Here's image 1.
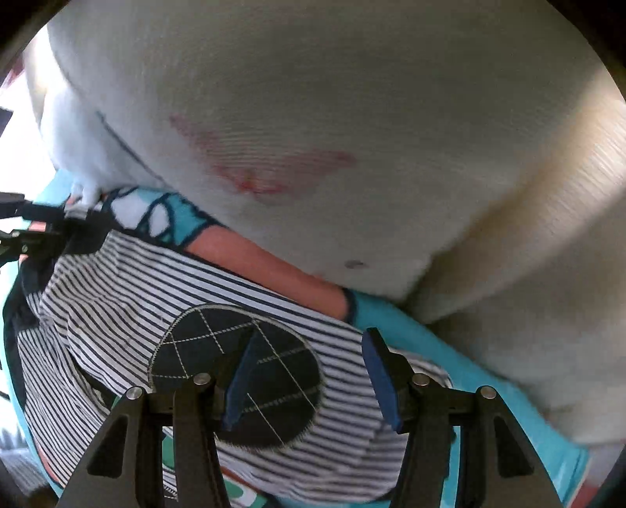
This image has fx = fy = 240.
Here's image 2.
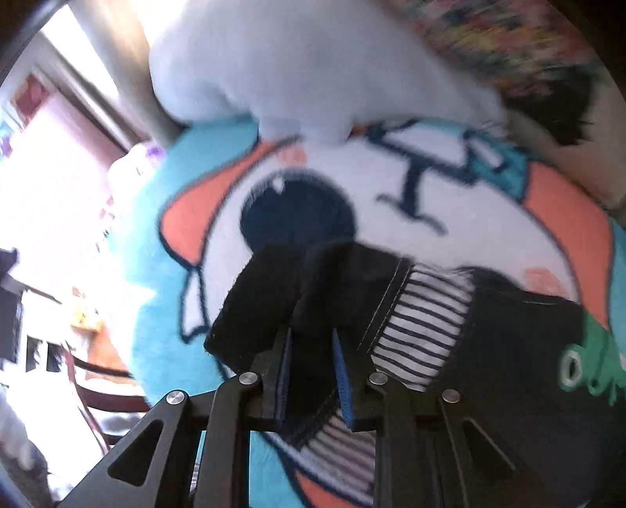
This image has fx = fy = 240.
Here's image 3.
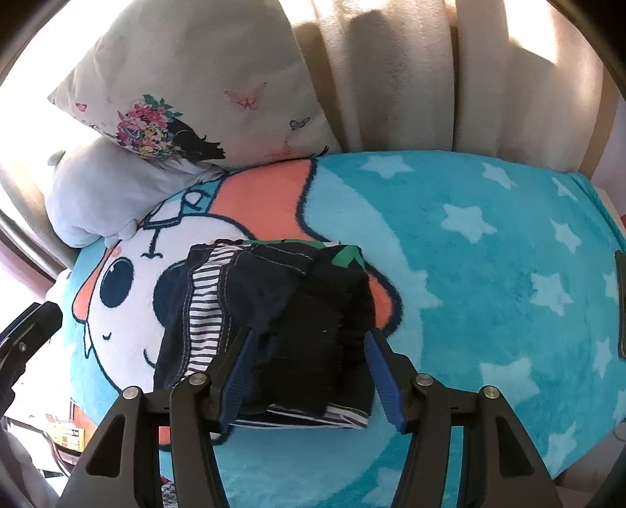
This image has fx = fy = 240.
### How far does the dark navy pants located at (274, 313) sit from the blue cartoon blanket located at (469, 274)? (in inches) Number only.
6.8

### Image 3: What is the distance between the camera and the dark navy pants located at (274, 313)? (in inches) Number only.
5.7

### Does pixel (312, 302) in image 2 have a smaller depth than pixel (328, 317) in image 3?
Yes

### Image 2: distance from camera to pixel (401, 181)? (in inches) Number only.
6.5

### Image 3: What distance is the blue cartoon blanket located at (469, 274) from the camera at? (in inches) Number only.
7.1

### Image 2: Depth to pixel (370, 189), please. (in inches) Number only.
6.7

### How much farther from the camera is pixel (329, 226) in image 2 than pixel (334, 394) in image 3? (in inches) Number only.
1.4

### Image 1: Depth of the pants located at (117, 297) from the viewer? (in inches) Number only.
6.0

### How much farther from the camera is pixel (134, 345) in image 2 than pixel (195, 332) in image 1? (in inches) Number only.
1.2

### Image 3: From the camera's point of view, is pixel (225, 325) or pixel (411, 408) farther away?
pixel (225, 325)

